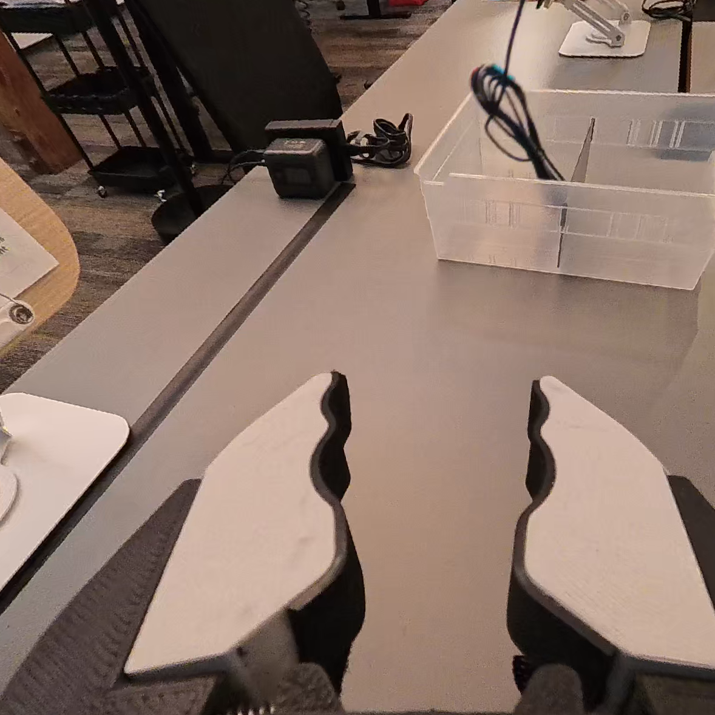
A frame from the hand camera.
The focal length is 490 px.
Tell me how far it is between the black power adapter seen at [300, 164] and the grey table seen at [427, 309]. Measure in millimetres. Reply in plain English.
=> Straight-line distance, the black power adapter seen at [300, 164] to the grey table seen at [427, 309]: 294 mm.
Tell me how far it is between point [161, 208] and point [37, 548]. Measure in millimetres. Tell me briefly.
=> Straight-line distance, point [161, 208] to point [37, 548]: 2040 mm.
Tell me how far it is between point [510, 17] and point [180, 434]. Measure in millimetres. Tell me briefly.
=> Straight-line distance, point [510, 17] to point [180, 434]: 1296 mm.
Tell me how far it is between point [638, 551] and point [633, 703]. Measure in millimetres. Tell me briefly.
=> Straight-line distance, point [638, 551] to point [633, 703]: 22 mm.
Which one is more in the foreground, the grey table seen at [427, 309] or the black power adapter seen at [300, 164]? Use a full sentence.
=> The grey table seen at [427, 309] and the black power adapter seen at [300, 164] differ in depth, and the closer of them is the grey table.
